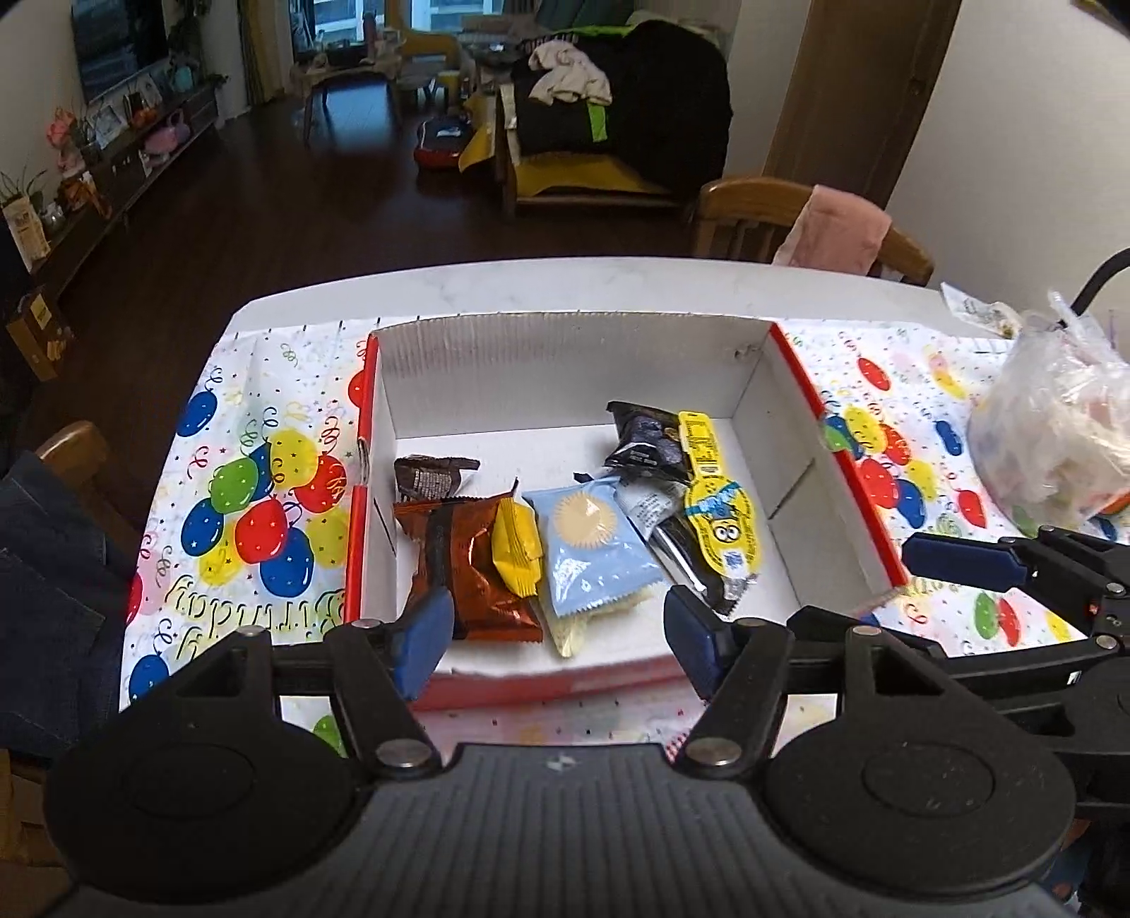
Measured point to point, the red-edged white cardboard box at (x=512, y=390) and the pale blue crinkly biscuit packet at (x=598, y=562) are 14.8 cm apart.
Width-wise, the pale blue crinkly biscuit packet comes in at 5.5 cm.
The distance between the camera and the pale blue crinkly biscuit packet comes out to 29.2 cm.
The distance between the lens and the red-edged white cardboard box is 37.6 cm.
